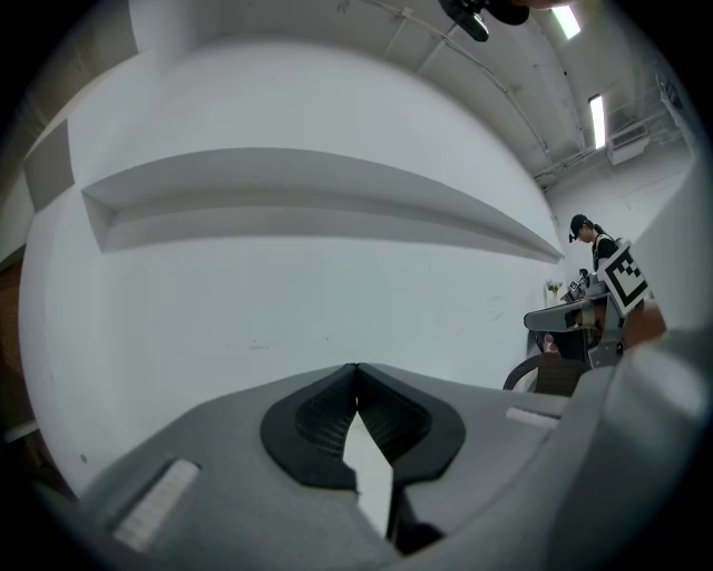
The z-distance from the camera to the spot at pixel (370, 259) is 52cm.
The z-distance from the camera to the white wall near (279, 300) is 41cm.
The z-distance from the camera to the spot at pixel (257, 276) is 40cm.
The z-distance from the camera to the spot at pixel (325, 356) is 42cm.
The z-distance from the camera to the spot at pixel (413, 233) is 61cm.
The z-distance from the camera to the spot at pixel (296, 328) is 41cm.
